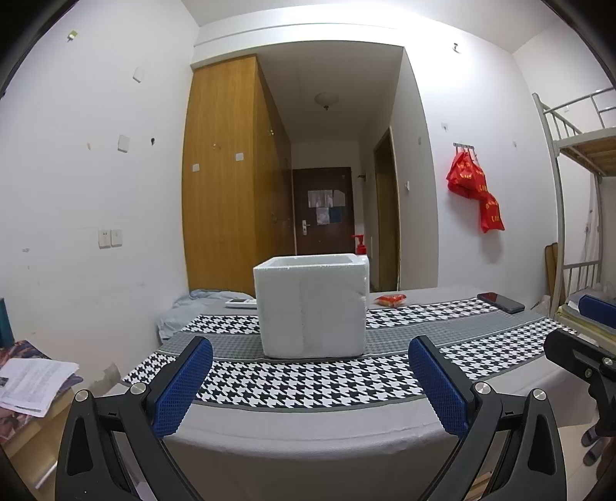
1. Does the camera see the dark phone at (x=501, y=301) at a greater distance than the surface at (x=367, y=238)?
no
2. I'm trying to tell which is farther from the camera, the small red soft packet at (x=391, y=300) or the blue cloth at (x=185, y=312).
the blue cloth
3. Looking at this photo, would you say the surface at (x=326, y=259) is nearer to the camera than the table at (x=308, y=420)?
no
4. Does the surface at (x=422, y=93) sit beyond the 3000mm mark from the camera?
no
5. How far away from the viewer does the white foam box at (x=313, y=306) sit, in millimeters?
370mm
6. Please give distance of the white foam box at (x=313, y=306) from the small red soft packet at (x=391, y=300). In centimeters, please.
33.2cm
